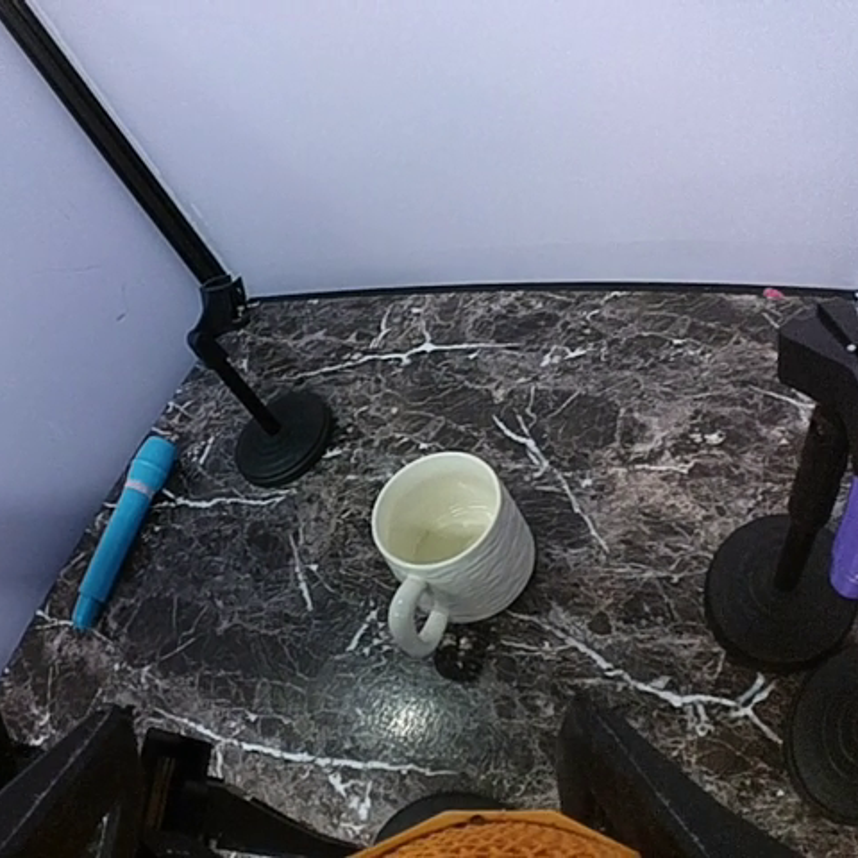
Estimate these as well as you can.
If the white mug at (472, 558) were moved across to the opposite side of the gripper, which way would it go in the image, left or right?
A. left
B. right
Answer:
A. left
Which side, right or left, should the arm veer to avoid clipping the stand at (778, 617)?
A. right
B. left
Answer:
B. left
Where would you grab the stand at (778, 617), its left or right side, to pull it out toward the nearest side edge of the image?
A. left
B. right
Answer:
B. right
